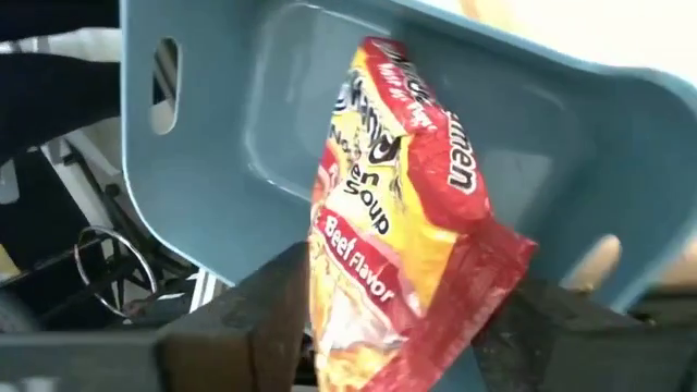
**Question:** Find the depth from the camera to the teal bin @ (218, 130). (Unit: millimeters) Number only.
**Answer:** 208

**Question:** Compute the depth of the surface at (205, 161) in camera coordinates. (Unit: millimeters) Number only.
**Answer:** 203

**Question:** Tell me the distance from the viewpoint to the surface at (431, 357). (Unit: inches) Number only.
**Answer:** 3.2

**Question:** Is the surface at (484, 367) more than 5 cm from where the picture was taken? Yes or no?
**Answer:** Yes.

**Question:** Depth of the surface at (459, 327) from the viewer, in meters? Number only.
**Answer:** 0.078

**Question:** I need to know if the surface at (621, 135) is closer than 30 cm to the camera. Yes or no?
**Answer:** Yes.

